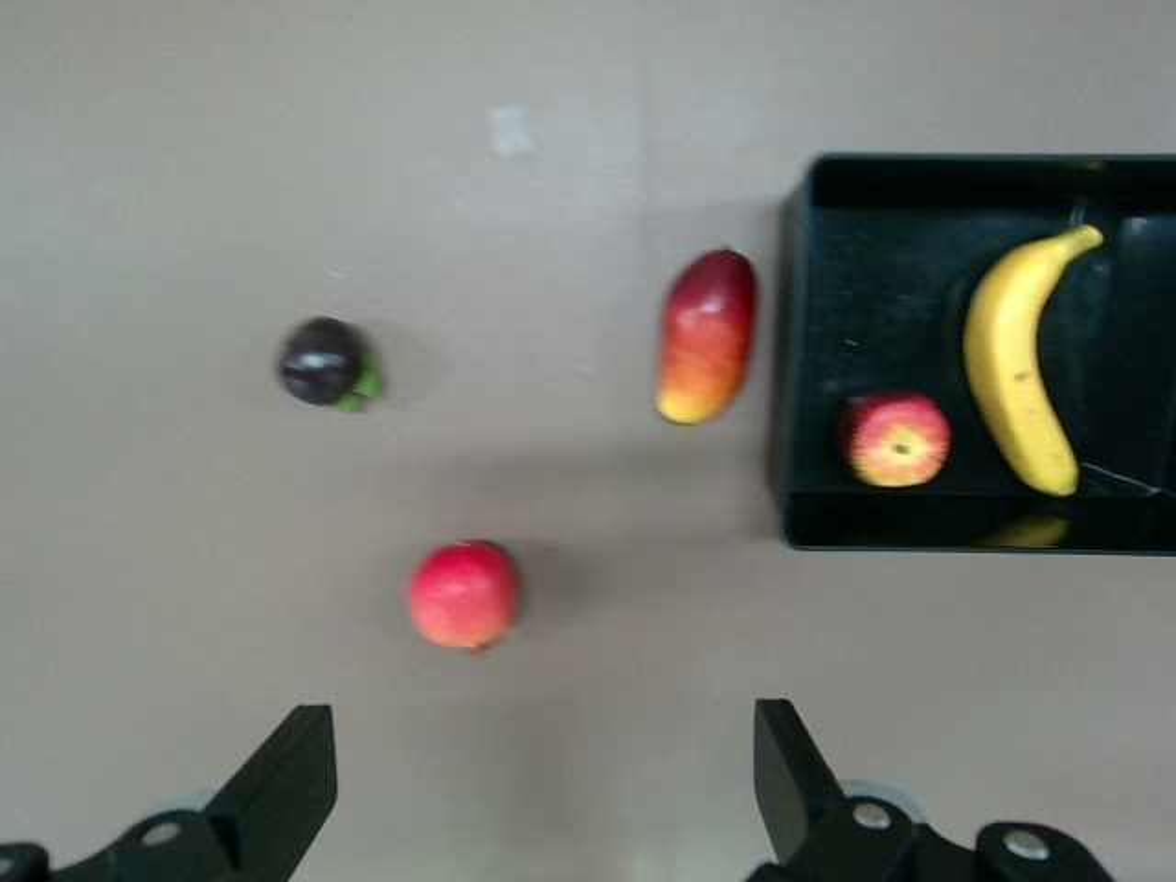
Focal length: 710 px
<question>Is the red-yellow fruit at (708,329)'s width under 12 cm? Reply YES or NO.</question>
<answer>YES</answer>
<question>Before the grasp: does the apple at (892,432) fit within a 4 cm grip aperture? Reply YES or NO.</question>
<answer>NO</answer>
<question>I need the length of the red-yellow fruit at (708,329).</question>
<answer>about 11 cm</answer>
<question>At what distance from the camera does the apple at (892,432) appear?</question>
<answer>about 47 cm</answer>
